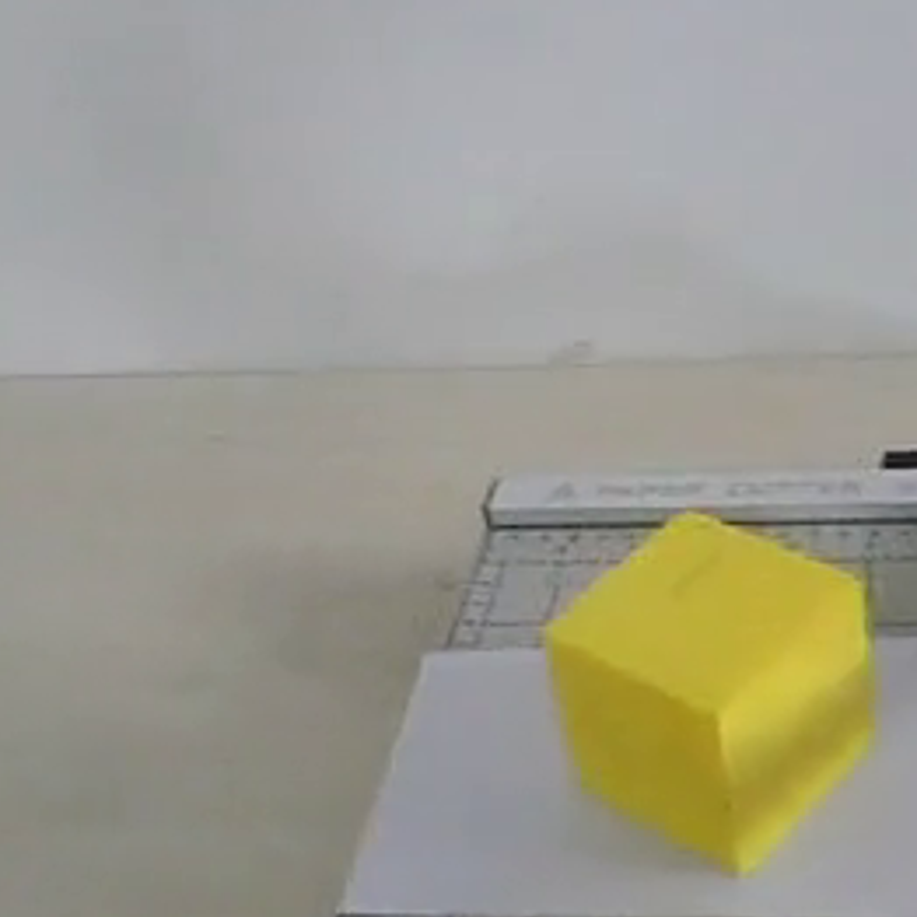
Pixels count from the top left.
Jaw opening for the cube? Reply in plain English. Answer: Measured across, the cube comes to 3.7in.
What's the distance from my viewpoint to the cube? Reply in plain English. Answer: The cube sits 16.7in from the camera.
